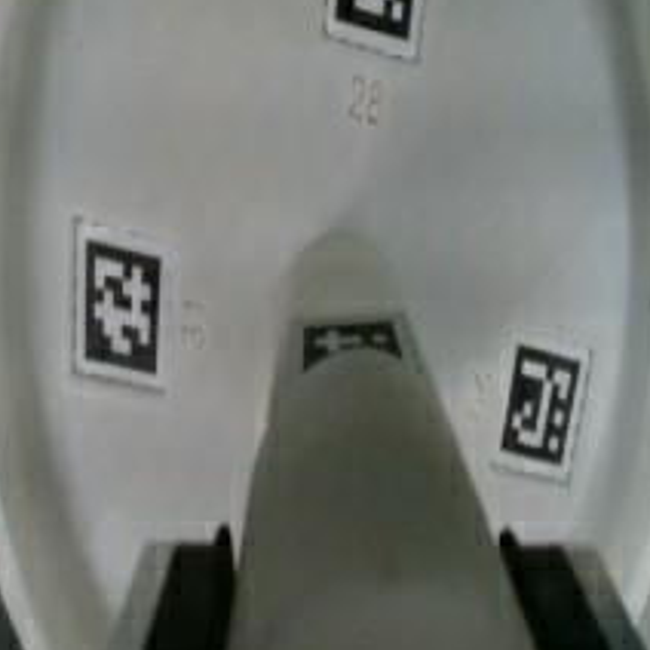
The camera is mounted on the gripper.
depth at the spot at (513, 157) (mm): 140
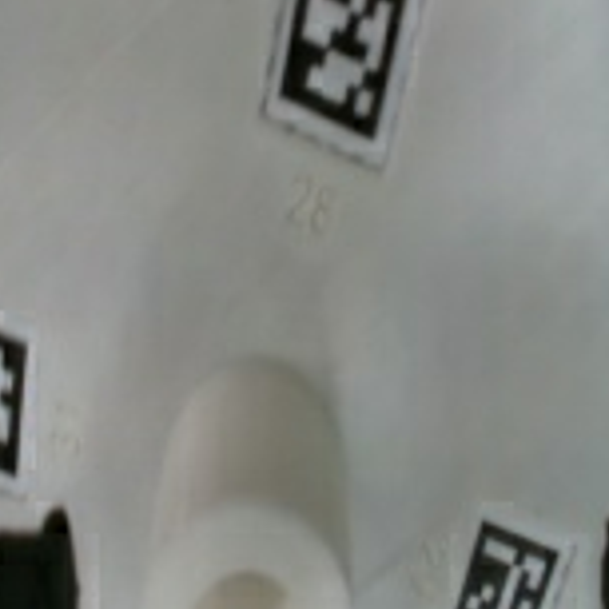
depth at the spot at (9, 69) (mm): 115
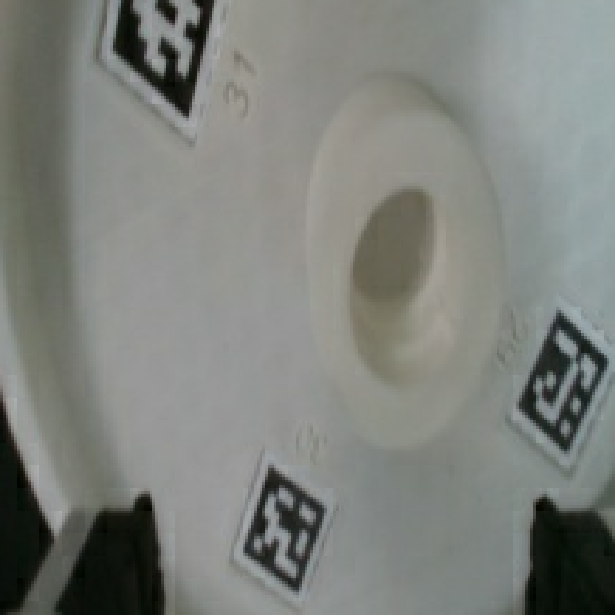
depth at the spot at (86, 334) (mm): 121
